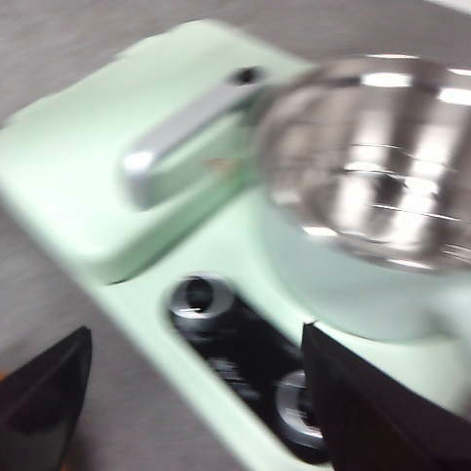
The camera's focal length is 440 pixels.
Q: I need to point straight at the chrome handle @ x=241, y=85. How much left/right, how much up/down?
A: Needs 3 centimetres to the right and 6 centimetres up to point at the chrome handle @ x=241, y=85.
